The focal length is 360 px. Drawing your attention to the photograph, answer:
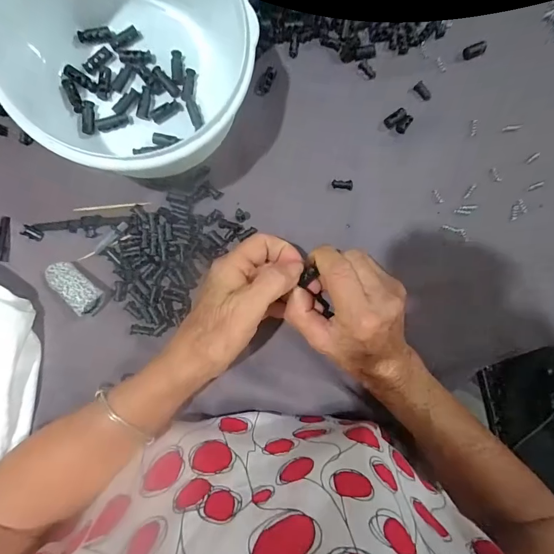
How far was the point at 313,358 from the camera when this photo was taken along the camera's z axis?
0.304 m

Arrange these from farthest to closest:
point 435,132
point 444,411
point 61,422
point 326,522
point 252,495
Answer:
point 435,132 → point 444,411 → point 61,422 → point 252,495 → point 326,522

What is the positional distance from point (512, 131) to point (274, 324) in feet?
0.910

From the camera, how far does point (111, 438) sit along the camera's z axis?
0.245 m

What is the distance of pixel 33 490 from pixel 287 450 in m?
0.175

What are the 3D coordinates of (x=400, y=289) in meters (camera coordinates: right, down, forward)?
(0.090, 0.009, 0.259)

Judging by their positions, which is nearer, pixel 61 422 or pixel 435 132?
pixel 61 422

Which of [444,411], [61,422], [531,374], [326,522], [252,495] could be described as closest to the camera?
[326,522]

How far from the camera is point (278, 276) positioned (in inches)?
9.44

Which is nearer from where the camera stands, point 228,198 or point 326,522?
point 326,522

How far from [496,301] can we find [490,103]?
0.592ft

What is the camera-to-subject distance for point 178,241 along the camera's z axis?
0.959 ft

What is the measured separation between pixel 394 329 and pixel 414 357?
2.06 inches

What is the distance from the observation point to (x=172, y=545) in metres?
0.178

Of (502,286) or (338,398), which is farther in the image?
(502,286)

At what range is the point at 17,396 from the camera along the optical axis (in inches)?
10.85

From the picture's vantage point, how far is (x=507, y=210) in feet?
1.063

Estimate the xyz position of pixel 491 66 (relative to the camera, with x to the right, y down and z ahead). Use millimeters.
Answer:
(193, -189, 319)

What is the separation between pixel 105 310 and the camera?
29.0 centimetres

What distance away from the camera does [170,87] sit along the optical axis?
0.946 feet

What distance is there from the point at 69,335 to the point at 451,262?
0.335m

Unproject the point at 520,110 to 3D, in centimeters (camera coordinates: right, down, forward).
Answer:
(22.2, -15.2, 32.4)

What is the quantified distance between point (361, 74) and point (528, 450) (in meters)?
0.521
